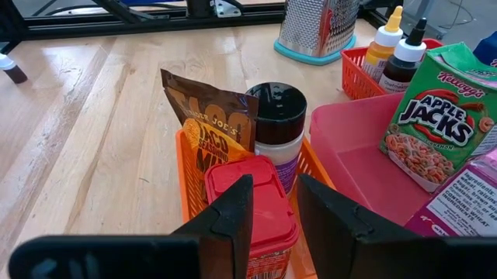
Closer to the gripper's fingertips: the red-lidded jar seen at <275, 229> or the brown taco packet seen at <216, 111>?

red-lidded jar

Which direction, right or left, takes the gripper farther from the green cereal box seen at <443, 130>?

left

Measured against the orange tray seen at <309, 167>, does the green cereal box seen at <443, 130> sit left or right in the frame?

right

With respect to the red-lidded jar seen at <275, 229>, does the orange tray seen at <309, 167> appear down or up in the frame?

up

which way does the red-lidded jar seen at <275, 229> move in the image to get to the green cereal box seen at <443, 130>, up or down?

up

